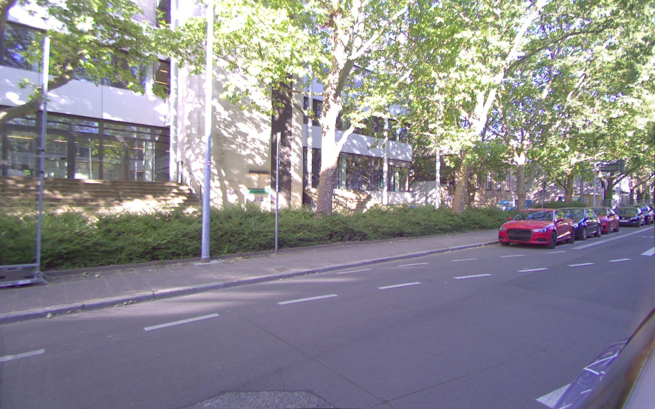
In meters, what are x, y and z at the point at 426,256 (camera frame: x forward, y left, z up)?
(10.03, -3.05, -1.60)

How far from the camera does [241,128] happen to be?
57.1 ft

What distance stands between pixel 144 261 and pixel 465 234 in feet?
42.8

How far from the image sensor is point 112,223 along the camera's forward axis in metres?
7.87

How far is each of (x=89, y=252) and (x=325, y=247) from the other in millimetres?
5953

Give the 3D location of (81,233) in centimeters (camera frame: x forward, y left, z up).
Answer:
(705, 502, -65)

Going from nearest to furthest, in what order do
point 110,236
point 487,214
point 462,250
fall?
point 110,236, point 462,250, point 487,214

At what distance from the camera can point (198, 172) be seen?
54.2 feet

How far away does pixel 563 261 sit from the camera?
29.3 ft

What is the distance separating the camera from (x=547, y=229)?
1193 centimetres

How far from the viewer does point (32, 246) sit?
6.22 m

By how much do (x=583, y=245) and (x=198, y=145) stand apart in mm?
16670

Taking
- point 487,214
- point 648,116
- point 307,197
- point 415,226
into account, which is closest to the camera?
point 415,226

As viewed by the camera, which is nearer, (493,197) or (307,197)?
(307,197)

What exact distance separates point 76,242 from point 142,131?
14.1 meters

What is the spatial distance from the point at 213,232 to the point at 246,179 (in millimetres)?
8963

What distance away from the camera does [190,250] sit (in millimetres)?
8071

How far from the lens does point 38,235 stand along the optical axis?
6554mm

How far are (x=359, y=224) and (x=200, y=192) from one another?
7.00 metres

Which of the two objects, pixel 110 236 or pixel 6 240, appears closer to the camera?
pixel 6 240

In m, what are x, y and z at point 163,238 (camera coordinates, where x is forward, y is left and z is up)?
(7.83, 3.68, -0.83)

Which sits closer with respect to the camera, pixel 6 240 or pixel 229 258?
pixel 6 240

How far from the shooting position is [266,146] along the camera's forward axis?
18.3 meters
